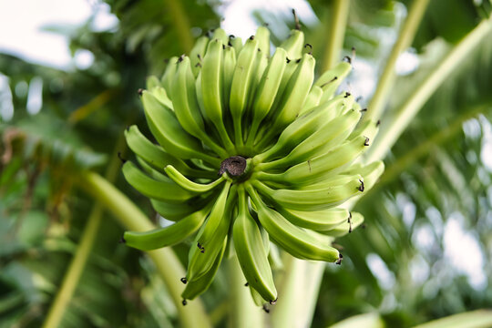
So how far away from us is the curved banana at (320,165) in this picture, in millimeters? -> 906
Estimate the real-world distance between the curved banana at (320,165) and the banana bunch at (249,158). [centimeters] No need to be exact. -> 10
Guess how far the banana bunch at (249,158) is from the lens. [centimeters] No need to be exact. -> 94
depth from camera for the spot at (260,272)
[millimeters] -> 882
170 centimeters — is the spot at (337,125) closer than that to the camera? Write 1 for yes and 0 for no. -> 1
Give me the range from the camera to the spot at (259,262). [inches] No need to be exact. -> 35
